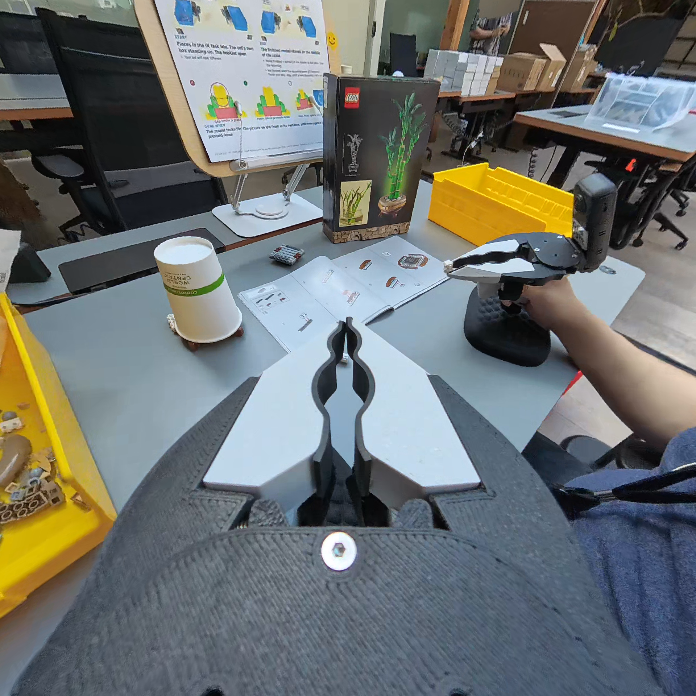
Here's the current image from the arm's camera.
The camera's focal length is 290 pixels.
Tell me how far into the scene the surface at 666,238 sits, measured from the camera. 2643 mm.
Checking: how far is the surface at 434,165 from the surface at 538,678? 4363 mm.
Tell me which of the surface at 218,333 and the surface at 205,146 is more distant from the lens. The surface at 205,146.
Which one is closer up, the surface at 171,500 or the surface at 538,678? The surface at 538,678.
